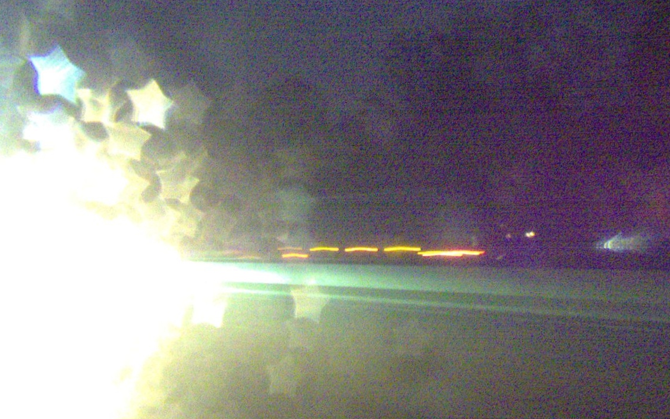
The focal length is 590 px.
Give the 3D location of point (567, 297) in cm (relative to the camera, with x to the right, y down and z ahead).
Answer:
(467, 173, 1187)

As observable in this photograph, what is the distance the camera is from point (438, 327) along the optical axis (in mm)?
10395

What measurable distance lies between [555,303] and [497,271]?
4.84 ft

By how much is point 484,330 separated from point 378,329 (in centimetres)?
181

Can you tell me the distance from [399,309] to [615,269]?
4.82m

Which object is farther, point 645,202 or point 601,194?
point 601,194

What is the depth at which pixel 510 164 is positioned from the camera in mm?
47827

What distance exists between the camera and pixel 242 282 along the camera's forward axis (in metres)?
18.8

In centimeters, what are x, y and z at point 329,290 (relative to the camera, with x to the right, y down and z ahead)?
(-15, 218, 1616)

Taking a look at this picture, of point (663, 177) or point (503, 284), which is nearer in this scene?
point (503, 284)

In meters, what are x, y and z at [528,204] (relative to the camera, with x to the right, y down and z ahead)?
(14.06, -0.34, 43.41)

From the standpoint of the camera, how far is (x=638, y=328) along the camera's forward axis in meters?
10.8

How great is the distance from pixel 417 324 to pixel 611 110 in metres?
49.6

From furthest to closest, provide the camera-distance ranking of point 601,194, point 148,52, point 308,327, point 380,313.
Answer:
point 601,194 > point 380,313 > point 308,327 > point 148,52

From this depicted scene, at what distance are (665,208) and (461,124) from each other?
101 feet

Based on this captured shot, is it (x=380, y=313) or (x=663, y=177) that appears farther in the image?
(x=663, y=177)

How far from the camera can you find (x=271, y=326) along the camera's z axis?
1098 centimetres

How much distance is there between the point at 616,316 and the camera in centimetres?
1116

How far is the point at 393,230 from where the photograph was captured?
3031 centimetres

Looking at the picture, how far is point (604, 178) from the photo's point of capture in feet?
141

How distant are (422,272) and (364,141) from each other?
59183 millimetres

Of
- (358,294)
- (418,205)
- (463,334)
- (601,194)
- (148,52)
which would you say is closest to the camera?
(148,52)

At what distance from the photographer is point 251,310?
45.2ft
